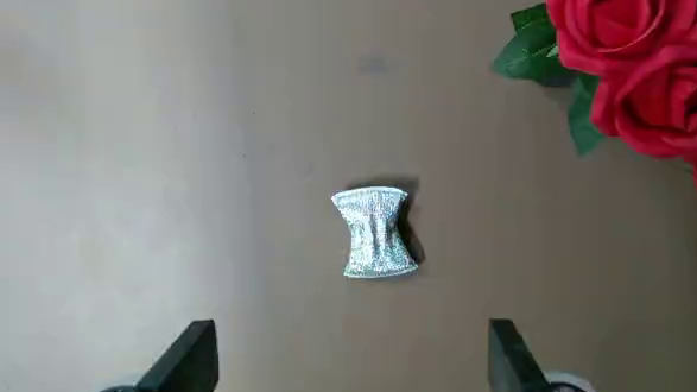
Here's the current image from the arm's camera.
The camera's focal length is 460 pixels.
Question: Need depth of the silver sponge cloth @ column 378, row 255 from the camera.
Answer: 58.0 centimeters

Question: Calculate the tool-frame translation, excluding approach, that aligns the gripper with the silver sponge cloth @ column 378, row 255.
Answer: right: 0.3 centimeters, down: 11.0 centimeters

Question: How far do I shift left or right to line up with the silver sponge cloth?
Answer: right: 0.3 centimeters

